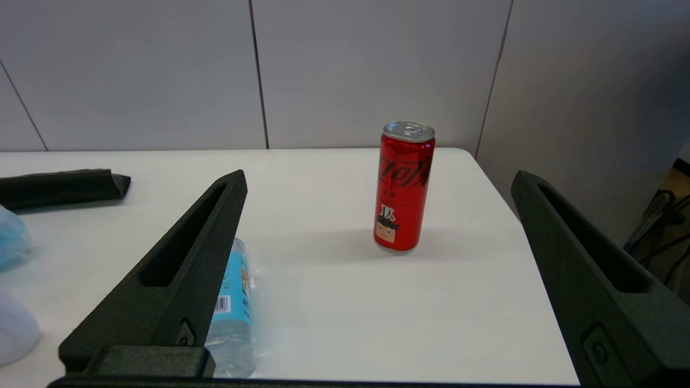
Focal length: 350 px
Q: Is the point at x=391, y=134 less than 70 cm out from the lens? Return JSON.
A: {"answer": true}
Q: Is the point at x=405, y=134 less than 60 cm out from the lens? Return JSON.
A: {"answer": true}
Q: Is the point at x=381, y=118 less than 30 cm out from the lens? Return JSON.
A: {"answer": false}
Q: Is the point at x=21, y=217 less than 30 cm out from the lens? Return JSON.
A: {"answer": false}
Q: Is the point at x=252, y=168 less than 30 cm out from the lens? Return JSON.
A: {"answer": false}
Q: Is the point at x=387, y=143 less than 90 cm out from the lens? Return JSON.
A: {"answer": true}
